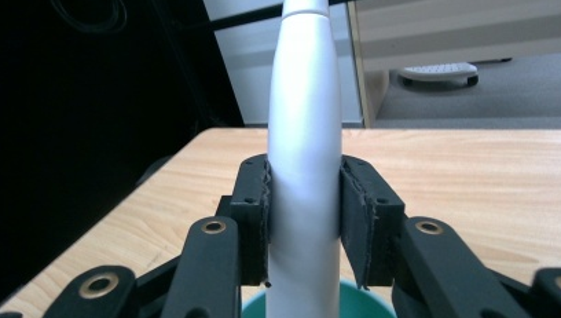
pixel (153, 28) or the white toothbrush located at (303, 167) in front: The white toothbrush located at (303, 167).
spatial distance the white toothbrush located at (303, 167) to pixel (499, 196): 274 millimeters.
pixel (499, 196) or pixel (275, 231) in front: Pixel (275, 231).
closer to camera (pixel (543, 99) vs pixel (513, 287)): Pixel (513, 287).
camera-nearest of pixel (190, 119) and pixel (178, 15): Pixel (178, 15).
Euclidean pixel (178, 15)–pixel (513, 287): 1433 millimeters.
